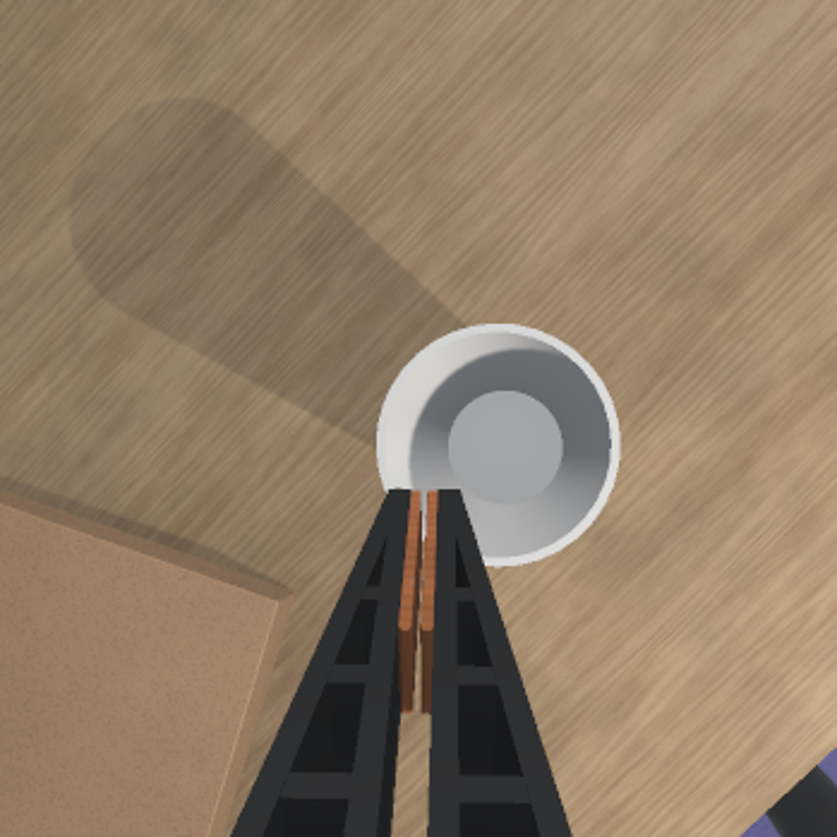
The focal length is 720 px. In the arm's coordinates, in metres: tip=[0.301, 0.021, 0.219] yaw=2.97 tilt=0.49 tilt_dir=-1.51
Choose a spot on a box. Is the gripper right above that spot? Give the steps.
Box: pixel (85, 689)
Where the gripper would land: (490, 483)
Error right in the picture ~ -0.185 m
Error up in the picture ~ -0.097 m
Picture right, in the arm's axes = (cos(yaw), sin(yaw)) = (cos(2.97), sin(2.97)) = (-0.985, 0.171)
Picture up, in the arm's axes = (-sin(yaw), cos(yaw)) = (-0.171, -0.985)
Move = error right * picture right + error up * picture up = -0.185 * (-0.985, 0.171) + (-0.097) * (-0.171, -0.985) = (0.199, 0.064) m
Target = tip + move = (0.301, 0.021) + (0.199, 0.064) = (0.500, 0.085) m
Length of the move = sqrt(0.199**2 + 0.064**2) = 0.209 m
Lined up (within 0.02 m)? 0.209 >= 0.02, so no
